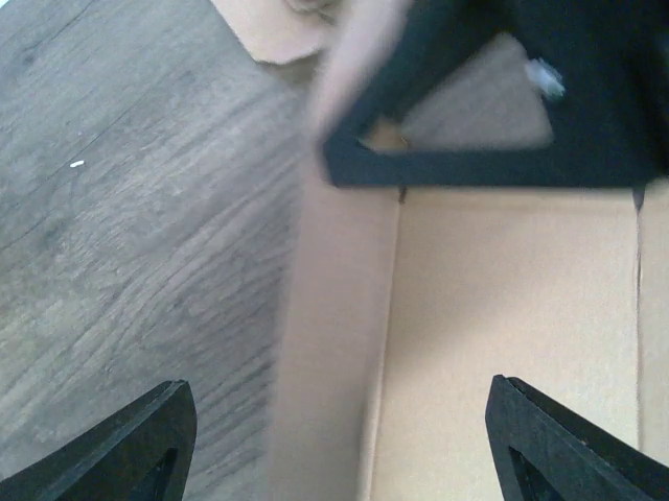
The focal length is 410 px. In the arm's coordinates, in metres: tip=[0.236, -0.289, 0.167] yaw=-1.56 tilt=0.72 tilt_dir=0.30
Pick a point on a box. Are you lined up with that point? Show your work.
Box: pixel (431, 294)
Going straight down, the gripper lands at: (406, 375)
Offset right in the image ≈ 0.018 m
Offset up in the image ≈ 0.047 m
Image right, in the arm's axes = (cos(yaw), sin(yaw)) = (cos(-1.56), sin(-1.56)) = (0.011, -1.000)
Image up, in the arm's axes = (-sin(yaw), cos(yaw)) = (1.000, 0.011)
Move = offset right × image right + offset up × image up = 0.018 × (0.011, -1.000) + 0.047 × (1.000, 0.011) = (0.047, -0.017) m
Target = tip + move = (0.236, -0.289) + (0.047, -0.017) = (0.283, -0.306) m
Distance to move = √(0.047² + (-0.017)²) = 0.050 m
Lined up (within 0.02 m)? 0.050 ≥ 0.02, so no
